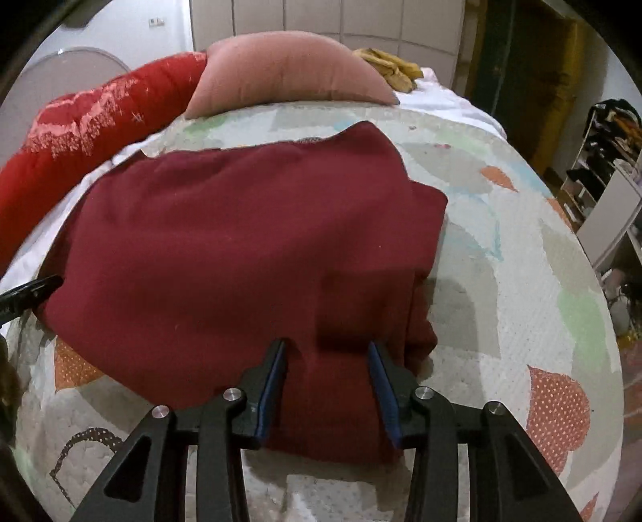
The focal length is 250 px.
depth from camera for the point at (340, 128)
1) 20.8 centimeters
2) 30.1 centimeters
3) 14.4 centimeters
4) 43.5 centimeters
2) 30.1 centimeters
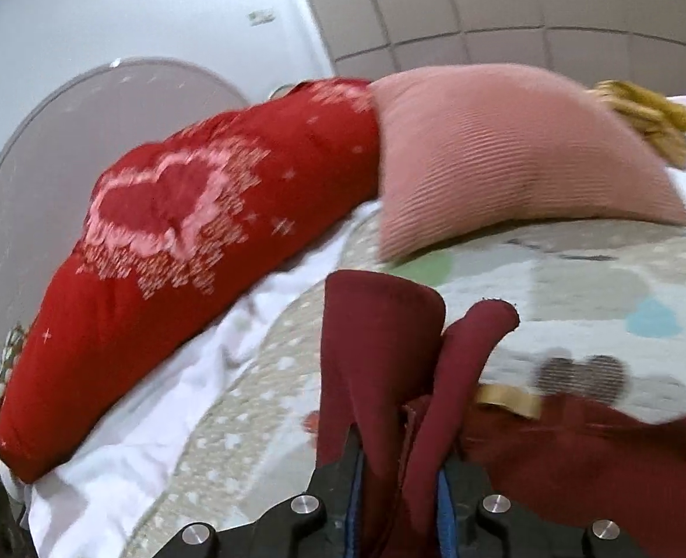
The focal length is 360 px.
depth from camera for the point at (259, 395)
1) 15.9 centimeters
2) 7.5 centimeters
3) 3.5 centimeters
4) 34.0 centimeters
4) 34.0 centimeters
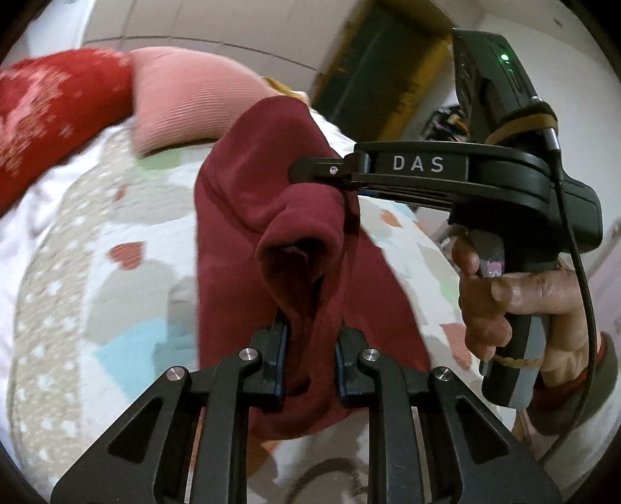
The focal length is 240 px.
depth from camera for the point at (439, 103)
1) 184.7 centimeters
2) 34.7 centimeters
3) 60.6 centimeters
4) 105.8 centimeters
1) 184.7 centimeters
